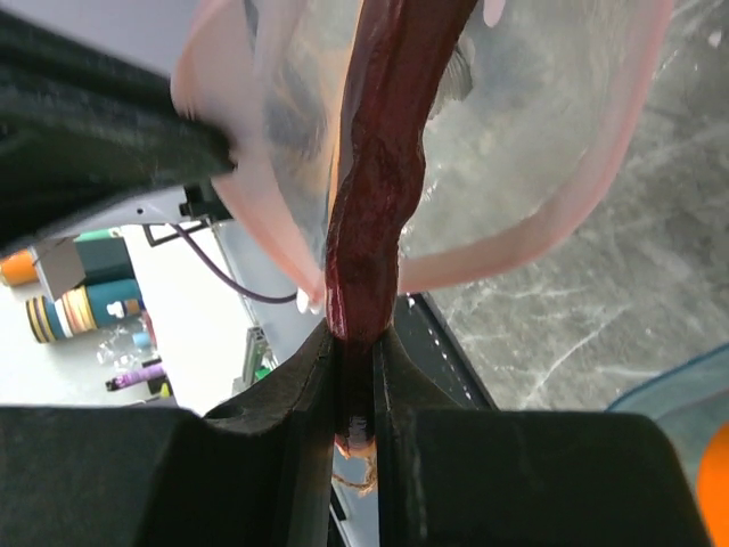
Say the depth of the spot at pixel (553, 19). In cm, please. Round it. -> 24 cm.
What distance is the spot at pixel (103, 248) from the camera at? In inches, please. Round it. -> 100 in.
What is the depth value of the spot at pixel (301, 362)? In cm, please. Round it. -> 10 cm.
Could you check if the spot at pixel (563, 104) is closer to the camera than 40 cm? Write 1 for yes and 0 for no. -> 1
